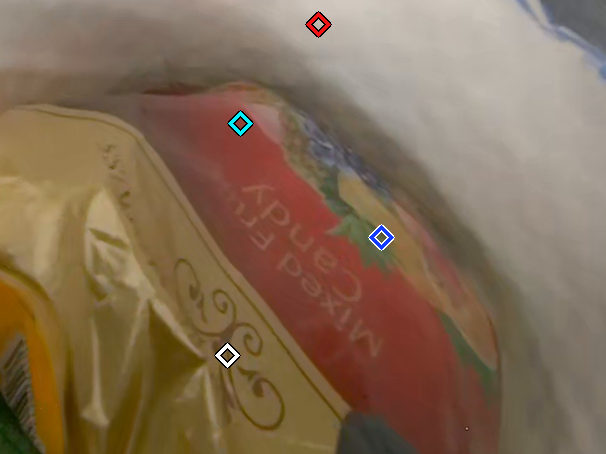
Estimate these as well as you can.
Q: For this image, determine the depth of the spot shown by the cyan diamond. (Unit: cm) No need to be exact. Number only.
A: 19
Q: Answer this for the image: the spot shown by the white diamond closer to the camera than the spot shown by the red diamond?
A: Yes.
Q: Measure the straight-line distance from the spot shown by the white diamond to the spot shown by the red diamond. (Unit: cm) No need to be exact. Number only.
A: 10
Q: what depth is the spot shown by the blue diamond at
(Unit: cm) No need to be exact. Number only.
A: 20
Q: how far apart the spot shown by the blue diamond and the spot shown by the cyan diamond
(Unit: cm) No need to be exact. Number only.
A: 6
